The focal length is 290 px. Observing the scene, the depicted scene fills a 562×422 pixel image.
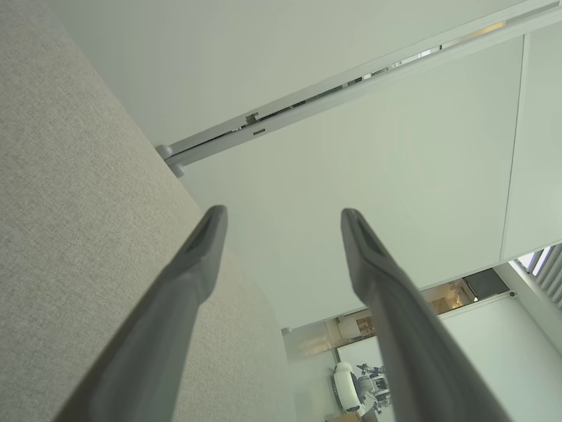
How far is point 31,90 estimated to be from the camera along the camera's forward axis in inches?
8.98

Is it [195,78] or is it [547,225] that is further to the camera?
[547,225]

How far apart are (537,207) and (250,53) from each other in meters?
1.23

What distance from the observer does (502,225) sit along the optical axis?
1.16 metres

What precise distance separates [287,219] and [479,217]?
75.9 centimetres

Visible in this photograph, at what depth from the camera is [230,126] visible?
0.76m

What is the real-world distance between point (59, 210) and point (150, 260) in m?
0.11

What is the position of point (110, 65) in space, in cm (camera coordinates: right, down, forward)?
(-39.1, -33.2, 62.3)

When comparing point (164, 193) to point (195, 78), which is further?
point (195, 78)

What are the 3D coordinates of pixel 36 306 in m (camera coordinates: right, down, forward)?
(-0.161, 0.063, 0.180)

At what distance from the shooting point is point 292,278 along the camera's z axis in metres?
1.19

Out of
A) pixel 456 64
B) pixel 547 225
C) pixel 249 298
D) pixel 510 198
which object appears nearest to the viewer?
pixel 249 298

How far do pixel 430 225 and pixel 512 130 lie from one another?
0.41m

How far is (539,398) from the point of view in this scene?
2444mm

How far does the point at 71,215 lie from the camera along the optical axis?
22.9 centimetres

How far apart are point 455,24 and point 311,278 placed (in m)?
0.96

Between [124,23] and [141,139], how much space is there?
37.5 cm

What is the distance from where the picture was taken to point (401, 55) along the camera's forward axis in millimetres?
700

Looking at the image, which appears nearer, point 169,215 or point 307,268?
point 169,215

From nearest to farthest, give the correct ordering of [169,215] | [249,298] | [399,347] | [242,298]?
[399,347], [169,215], [242,298], [249,298]

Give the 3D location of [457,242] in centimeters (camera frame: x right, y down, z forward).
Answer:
(72.6, 12.9, 118.5)

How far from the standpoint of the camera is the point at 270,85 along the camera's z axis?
71.0 cm

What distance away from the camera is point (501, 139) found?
0.90m
